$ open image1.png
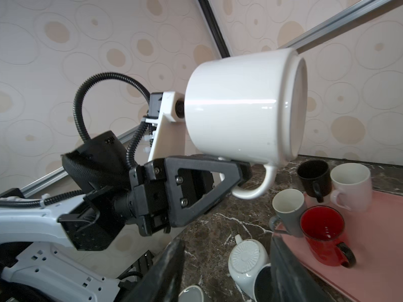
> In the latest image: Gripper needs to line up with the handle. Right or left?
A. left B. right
B. right
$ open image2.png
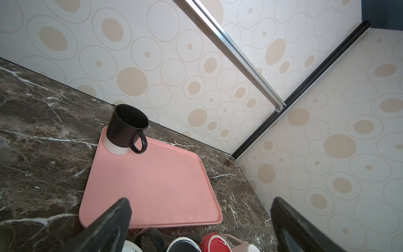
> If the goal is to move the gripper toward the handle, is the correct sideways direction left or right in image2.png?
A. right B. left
B. left
